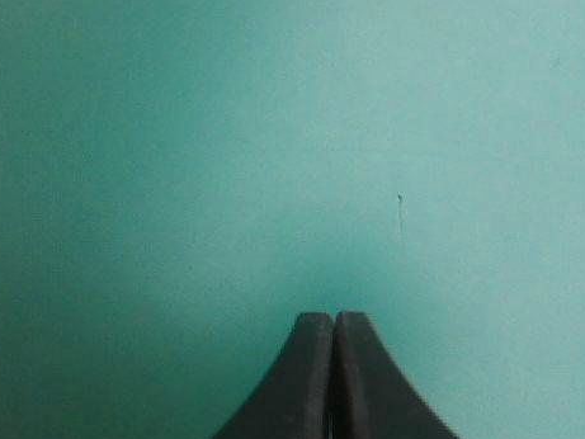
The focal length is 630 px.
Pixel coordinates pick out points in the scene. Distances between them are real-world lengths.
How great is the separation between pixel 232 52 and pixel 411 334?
0.14m

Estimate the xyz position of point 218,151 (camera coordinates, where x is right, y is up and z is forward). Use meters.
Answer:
(-0.031, 0.029, 0.267)

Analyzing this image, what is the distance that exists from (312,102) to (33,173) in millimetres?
123

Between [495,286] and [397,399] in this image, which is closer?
[397,399]

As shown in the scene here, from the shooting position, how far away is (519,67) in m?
0.26

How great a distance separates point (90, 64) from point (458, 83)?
0.16 metres

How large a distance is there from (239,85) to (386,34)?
0.220 feet

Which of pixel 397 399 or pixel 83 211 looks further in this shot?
pixel 83 211

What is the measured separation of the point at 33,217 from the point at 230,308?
0.09 metres

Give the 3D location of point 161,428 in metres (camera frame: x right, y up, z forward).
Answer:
(-0.053, -0.085, 0.264)

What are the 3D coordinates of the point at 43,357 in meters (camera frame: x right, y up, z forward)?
(-0.102, -0.057, 0.270)

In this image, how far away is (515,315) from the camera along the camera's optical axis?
0.835ft

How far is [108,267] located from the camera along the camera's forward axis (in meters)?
0.27

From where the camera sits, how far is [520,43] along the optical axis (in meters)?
0.26

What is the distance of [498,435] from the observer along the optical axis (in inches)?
9.90

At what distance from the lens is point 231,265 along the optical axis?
26.4 cm

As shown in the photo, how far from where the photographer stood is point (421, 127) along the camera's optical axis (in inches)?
10.31

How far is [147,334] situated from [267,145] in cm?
9.3

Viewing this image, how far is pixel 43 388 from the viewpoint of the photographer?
0.27 metres

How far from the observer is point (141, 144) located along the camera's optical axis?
27.1cm
